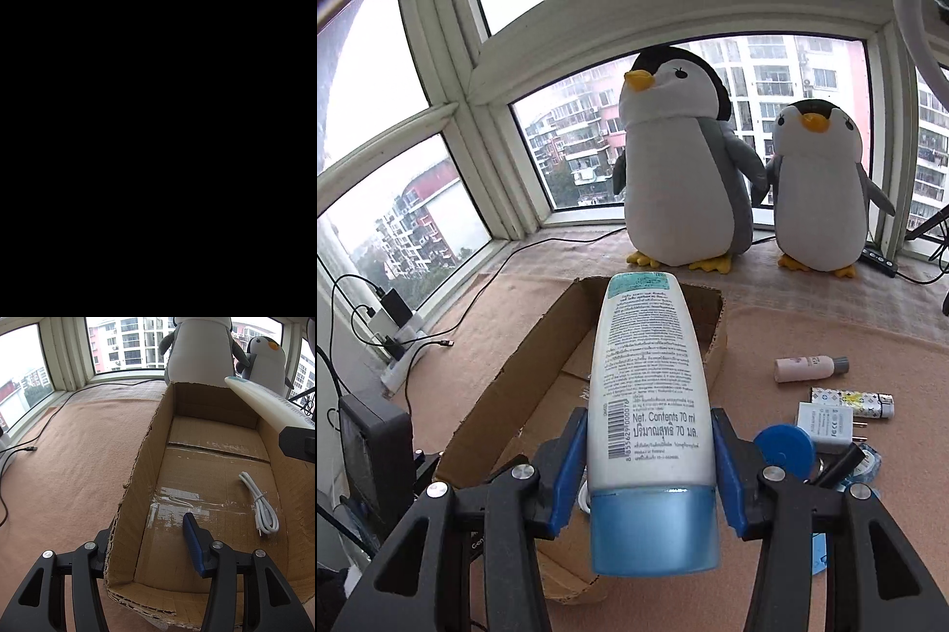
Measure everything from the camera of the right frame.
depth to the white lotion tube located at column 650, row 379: 10.5 cm
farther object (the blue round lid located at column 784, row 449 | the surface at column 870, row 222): the surface at column 870, row 222
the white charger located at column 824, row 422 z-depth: 17.8 cm
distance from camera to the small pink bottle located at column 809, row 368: 22.1 cm
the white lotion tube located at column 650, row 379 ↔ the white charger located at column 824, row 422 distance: 16.2 cm
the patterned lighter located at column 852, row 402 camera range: 19.0 cm
